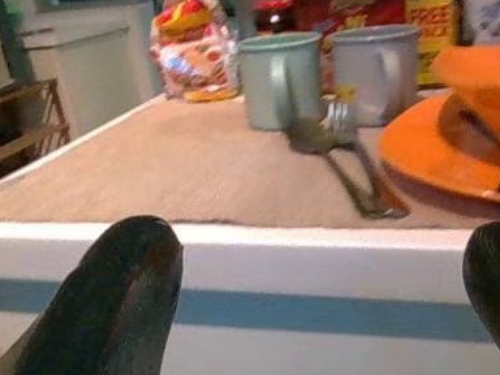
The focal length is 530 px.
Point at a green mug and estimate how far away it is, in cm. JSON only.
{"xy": [279, 64], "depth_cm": 46.0}
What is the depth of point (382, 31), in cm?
49.8
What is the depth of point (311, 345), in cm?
33.0
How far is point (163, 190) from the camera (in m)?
0.389
